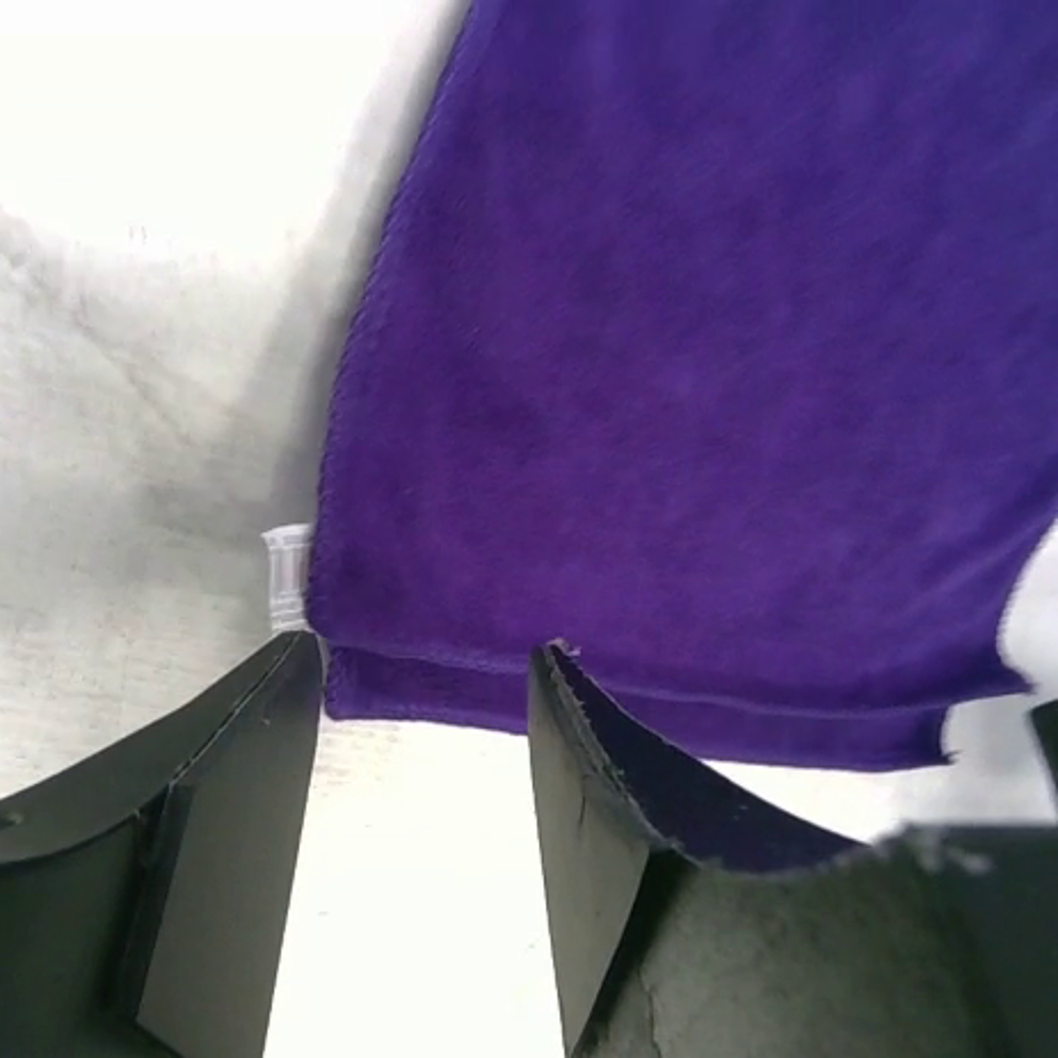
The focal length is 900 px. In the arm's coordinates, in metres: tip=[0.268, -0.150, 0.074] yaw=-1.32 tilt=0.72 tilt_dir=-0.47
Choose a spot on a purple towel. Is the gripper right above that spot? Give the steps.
Purple towel: pixel (762, 300)
Spot straight below the gripper: (321, 572)
Offset right in the image ≈ 0.125 m
Offset up in the image ≈ 0.049 m
Image right, in the arm's axes = (cos(yaw), sin(yaw)) = (cos(-1.32), sin(-1.32)) = (0.248, -0.969)
Image up, in the arm's axes = (-sin(yaw), cos(yaw)) = (0.969, 0.248)
Move = offset right × image right + offset up × image up = 0.125 × (0.248, -0.969) + 0.049 × (0.969, 0.248) = (0.078, -0.109) m
Goal = tip + move = (0.268, -0.150) + (0.078, -0.109) = (0.346, -0.259) m
Distance to move = √(0.078² + (-0.109)²) = 0.134 m
Lined up (within 0.02 m)? 0.134 ≥ 0.02, so no
